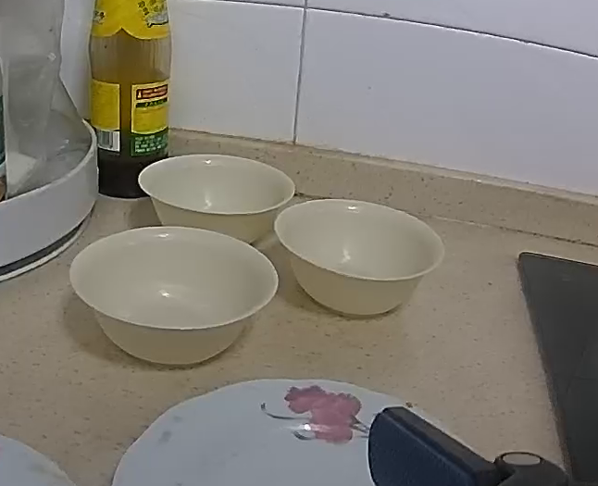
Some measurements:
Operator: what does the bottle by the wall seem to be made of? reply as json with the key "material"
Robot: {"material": "glass"}
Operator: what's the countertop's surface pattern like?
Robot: beige with small speckles
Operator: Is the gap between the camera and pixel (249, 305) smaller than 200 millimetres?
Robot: No
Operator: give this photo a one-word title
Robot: kitchen
